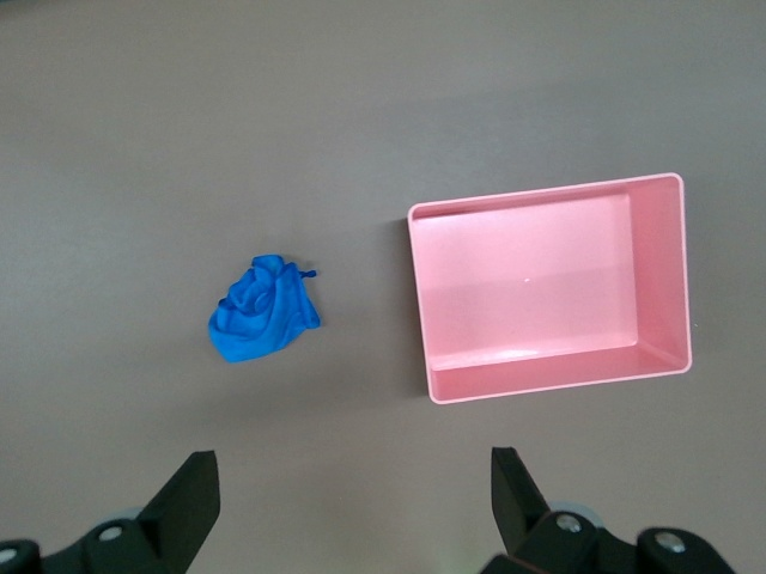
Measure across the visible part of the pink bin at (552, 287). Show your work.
Actual size: about 32.6 cm
Edges: (420, 305), (684, 272)
Size in pixels = sqrt((684 - 420)^2 + (305 - 272)^2) = 266 px
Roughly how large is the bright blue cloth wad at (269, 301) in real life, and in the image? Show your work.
Actual size: about 16.8 cm
Edges: (211, 337), (315, 274)
Size in pixels = sqrt((315 - 211)^2 + (337 - 274)^2) = 122 px
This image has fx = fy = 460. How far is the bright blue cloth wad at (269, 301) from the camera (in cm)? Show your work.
Distance = focal length * actual size / size in pixels = 460 * 16.8 / 122 = 63.3 cm
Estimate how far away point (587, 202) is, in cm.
61.9
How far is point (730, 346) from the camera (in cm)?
64.6
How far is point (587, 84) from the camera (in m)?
0.603
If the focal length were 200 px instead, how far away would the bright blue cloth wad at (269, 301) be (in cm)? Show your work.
Distance = focal length * actual size / size in pixels = 200 * 16.8 / 122 = 27.5 cm
